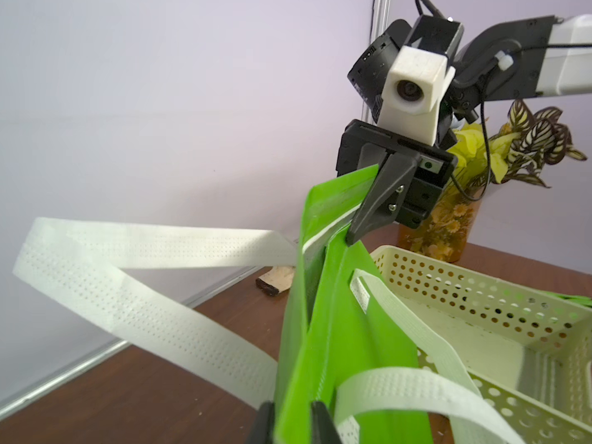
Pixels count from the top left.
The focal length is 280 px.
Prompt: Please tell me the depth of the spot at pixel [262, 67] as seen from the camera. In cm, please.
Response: 52.1 cm.

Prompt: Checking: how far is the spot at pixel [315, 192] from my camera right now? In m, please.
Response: 0.163 m.

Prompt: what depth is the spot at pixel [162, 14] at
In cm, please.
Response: 37.7 cm.

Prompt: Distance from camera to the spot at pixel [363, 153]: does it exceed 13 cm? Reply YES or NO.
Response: YES.

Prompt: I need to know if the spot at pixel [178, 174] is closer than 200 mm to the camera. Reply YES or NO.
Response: NO.

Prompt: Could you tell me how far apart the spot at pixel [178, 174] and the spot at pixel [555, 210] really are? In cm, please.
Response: 77.6 cm.

